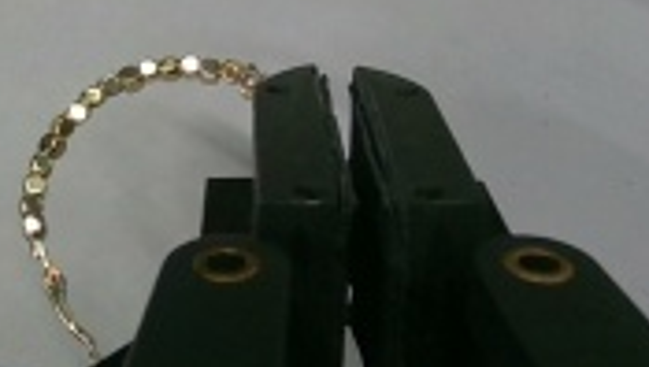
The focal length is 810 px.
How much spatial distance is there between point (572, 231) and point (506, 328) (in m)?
0.070

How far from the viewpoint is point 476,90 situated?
0.453ft

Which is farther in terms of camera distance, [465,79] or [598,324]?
[465,79]

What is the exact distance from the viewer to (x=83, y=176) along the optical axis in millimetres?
132

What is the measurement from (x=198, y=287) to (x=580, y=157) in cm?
8.5

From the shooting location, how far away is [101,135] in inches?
5.27

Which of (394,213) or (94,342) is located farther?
(94,342)

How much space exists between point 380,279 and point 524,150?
62 mm

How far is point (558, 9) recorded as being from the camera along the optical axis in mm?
143

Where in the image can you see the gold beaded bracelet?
(76, 113)

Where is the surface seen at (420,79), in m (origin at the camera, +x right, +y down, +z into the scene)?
(0.016, -0.018, 0.138)

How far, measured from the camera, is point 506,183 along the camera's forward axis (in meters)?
0.133

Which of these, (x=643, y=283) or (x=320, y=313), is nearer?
(x=320, y=313)

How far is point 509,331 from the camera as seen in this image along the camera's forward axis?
65 mm

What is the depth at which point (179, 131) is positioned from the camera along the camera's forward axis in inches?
5.27

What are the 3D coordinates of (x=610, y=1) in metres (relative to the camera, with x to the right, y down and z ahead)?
(0.051, -0.032, 0.144)

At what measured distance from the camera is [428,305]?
0.077 m

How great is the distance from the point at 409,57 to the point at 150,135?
4.6 centimetres
